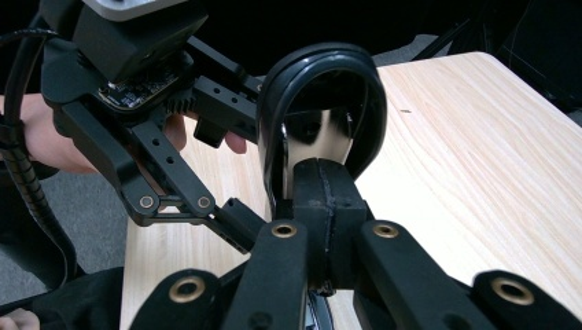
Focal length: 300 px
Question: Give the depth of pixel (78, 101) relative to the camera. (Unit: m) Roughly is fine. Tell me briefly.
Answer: From where the picture was taken, pixel (78, 101) is about 0.12 m away.

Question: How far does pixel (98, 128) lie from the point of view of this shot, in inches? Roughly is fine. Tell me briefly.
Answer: The depth of pixel (98, 128) is 5 in.

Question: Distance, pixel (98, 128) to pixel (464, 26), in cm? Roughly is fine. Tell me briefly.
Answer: distance from pixel (98, 128) to pixel (464, 26) is roughly 146 cm

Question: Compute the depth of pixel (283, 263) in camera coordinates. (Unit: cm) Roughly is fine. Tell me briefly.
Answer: The estimated depth of pixel (283, 263) from the camera is 6 cm.

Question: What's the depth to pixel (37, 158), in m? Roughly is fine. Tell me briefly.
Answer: Pixel (37, 158) has a depth from the camera of 0.17 m.

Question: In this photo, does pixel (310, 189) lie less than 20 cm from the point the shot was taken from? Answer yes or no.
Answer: Yes.

